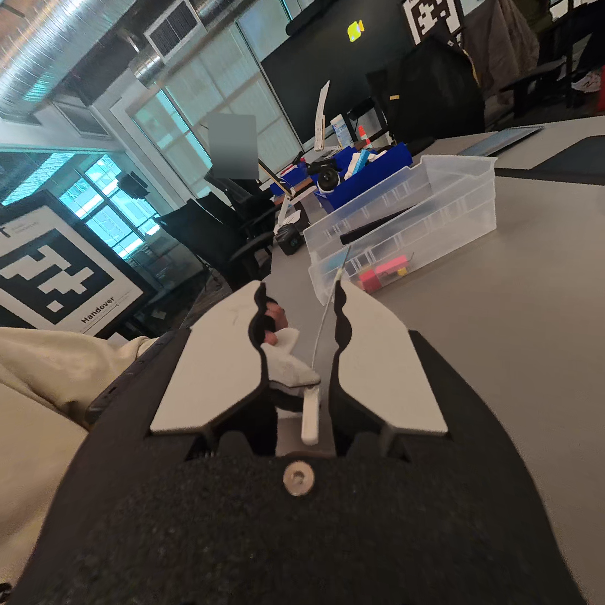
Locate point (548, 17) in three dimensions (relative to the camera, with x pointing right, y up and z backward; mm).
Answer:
(1731, 2006, -1789)

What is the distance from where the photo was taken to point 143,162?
440.1 centimetres

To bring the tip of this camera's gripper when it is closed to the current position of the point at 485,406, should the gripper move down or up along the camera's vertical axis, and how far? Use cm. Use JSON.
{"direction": "down", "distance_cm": 3.7}

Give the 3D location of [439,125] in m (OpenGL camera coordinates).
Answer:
(0.699, 0.902, -1.297)

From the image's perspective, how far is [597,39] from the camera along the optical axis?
6.009 feet

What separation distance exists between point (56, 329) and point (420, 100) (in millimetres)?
1689

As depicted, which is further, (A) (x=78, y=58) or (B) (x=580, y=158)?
(A) (x=78, y=58)

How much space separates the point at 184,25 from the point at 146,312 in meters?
3.733

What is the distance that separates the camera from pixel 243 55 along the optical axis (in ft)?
13.199

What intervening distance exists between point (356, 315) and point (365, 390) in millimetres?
36

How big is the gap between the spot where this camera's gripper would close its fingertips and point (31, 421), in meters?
0.417

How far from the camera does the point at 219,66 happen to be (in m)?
4.065

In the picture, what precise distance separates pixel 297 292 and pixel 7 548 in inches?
20.45

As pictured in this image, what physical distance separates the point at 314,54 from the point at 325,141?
1521 mm

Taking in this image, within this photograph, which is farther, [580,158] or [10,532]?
[580,158]

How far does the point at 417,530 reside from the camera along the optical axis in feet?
0.140

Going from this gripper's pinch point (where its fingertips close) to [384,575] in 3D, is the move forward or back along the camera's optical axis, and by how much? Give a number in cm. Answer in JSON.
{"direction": "back", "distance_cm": 10.5}

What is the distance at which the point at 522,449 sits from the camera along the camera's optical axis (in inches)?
7.26

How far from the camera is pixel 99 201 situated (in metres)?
4.306

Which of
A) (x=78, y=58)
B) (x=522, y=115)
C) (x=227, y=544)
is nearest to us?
(x=227, y=544)

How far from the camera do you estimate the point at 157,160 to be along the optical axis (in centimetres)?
457.1

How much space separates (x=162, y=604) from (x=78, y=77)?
220.43 inches

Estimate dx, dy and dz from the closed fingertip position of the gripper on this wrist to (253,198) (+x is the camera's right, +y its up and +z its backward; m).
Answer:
(-0.363, 0.755, -1.727)

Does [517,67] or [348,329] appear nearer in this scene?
[348,329]

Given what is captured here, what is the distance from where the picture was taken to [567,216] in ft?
1.061

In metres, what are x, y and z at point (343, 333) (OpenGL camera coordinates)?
(0.016, -0.012, -0.097)

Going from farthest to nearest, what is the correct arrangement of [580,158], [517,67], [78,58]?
[78,58]
[517,67]
[580,158]
